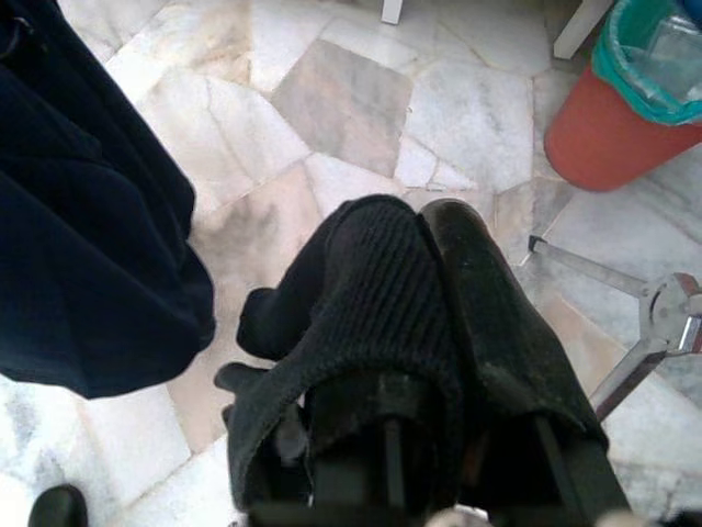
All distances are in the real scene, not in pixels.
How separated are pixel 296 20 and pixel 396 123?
12.56 inches

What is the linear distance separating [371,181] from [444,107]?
0.771 ft

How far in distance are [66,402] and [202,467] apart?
219 millimetres

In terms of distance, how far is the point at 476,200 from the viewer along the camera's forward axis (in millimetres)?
826

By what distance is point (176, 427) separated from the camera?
638 millimetres

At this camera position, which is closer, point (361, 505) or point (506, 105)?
point (361, 505)

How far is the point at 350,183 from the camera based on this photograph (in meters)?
0.815

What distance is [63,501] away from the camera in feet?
1.909

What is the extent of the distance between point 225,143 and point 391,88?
346mm

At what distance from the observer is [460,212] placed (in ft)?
0.267

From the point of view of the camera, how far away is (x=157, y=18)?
3.009ft

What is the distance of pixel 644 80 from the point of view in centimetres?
60.9

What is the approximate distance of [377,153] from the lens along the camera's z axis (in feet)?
2.770

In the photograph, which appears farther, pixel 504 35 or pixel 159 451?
pixel 504 35

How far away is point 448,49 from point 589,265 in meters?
0.577

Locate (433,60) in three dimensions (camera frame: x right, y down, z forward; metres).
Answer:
(0.168, -0.406, 0.939)

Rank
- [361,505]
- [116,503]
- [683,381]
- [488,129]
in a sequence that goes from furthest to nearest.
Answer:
[488,129] > [683,381] > [116,503] > [361,505]

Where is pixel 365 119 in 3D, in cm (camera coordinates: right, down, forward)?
(2.3, -26.2, 86.8)

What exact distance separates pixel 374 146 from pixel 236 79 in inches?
12.01

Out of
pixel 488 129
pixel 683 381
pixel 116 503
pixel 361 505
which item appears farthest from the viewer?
pixel 488 129

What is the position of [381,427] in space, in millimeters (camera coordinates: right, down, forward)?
(4, 27, 69)

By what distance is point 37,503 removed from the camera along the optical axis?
1.905 ft
